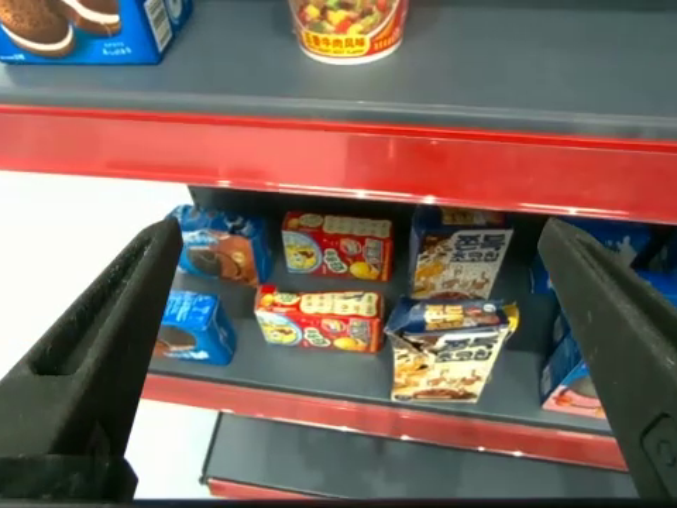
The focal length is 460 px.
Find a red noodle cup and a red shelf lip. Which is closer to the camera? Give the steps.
Red noodle cup: pixel (347, 30), depth: about 24.4 cm
Red shelf lip: pixel (673, 182), depth: about 21.7 cm
Compare the depths: 21.7 < 24.4
Closer: red shelf lip
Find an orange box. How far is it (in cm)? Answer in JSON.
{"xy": [329, 319], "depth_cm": 52.6}
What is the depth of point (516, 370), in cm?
55.1
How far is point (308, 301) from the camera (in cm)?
52.9
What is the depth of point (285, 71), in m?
0.257
